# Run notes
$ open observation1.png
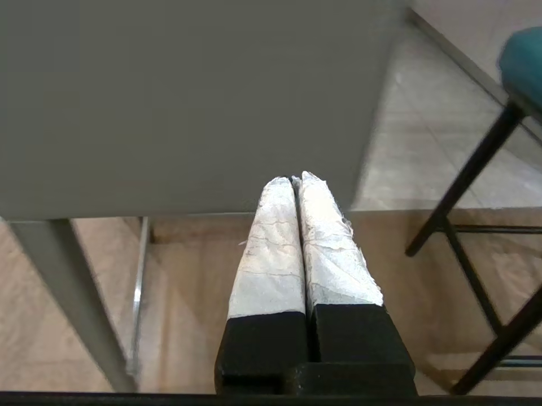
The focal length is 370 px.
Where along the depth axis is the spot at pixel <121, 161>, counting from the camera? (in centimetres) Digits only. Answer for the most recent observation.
32.1
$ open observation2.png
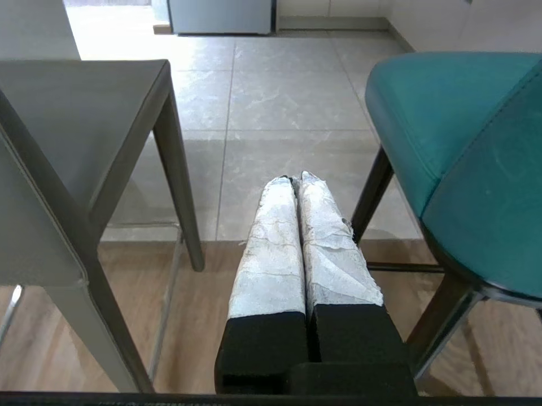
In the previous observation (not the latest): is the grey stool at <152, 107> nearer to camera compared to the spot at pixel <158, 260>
yes
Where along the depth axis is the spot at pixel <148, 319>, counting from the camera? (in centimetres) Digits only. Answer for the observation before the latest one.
87.4
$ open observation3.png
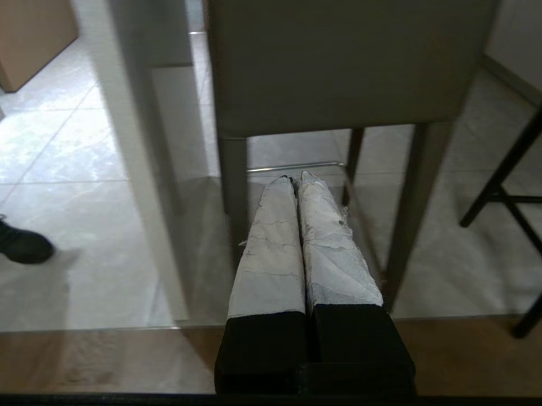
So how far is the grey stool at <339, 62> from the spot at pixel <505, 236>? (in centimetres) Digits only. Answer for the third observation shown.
95.4
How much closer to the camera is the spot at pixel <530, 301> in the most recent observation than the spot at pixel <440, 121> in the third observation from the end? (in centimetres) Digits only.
61.2
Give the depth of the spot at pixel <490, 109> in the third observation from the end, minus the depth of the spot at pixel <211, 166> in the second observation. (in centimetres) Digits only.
33.1
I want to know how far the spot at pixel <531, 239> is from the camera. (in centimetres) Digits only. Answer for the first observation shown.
109.8
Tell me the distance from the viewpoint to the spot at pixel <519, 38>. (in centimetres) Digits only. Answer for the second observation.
118.6
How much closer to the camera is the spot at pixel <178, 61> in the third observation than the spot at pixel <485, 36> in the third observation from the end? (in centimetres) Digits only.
92.9
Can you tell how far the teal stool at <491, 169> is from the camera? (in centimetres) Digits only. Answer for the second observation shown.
26.0
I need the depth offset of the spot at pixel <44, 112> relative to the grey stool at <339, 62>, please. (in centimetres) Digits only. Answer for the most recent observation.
124.3
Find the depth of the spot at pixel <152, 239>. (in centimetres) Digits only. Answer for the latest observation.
69.2
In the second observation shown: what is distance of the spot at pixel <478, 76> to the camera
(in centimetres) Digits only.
46.9
